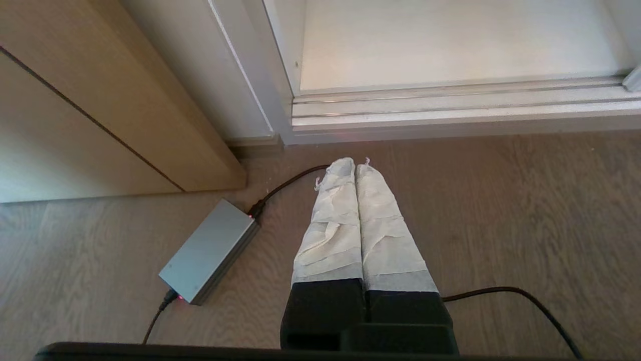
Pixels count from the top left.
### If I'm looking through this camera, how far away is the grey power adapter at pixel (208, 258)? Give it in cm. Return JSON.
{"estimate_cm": 67.8}

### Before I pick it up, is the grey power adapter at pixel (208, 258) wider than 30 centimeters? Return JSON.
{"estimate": false}

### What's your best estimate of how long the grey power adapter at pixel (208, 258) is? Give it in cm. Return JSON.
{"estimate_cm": 21.1}

